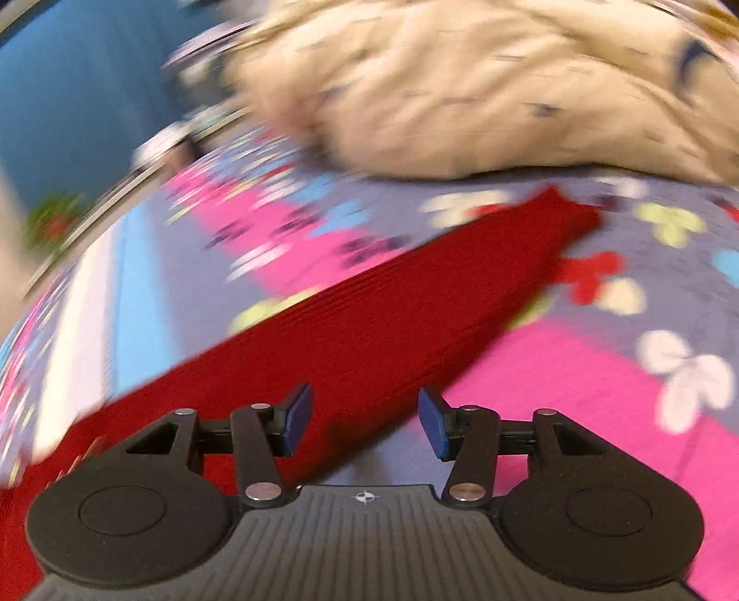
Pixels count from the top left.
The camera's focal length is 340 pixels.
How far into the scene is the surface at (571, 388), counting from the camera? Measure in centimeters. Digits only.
16.5

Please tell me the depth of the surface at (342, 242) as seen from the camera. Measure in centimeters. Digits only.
36.5

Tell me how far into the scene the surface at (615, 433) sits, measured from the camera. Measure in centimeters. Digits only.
13.5

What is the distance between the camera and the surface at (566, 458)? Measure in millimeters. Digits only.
61

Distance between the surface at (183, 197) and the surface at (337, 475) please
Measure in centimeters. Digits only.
98.3

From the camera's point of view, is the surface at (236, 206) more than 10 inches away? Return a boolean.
true

